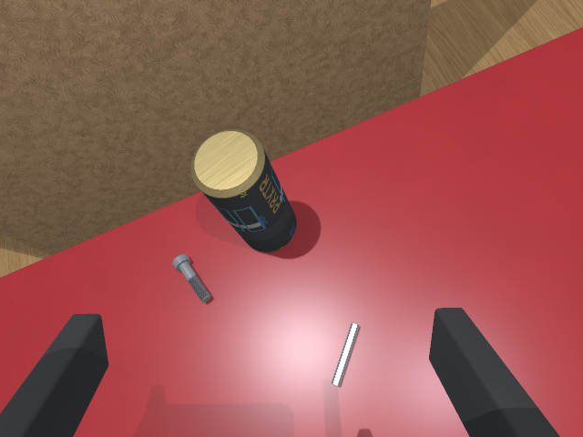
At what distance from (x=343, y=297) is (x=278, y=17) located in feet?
1.613

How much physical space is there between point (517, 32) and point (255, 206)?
115.8 centimetres

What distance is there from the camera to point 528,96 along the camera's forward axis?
43.8 cm

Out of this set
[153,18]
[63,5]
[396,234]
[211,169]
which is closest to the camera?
[211,169]

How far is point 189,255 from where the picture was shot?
443mm

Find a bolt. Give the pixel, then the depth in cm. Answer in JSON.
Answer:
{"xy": [191, 277], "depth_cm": 42.1}

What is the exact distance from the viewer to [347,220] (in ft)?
1.399

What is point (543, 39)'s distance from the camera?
1.183 meters

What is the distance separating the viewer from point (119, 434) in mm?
394

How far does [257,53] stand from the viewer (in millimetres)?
760

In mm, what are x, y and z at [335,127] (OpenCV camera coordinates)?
(98, -203, 1036)

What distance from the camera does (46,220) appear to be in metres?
0.954

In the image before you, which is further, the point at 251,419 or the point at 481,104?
the point at 481,104

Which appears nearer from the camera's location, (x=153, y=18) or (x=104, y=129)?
(x=153, y=18)

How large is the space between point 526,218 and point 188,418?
33.1cm

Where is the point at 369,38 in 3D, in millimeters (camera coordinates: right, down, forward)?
(138, -318, 826)

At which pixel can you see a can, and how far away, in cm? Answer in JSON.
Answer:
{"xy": [244, 188], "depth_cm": 30.8}

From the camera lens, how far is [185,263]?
42.8 centimetres

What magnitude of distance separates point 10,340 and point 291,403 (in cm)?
28.3
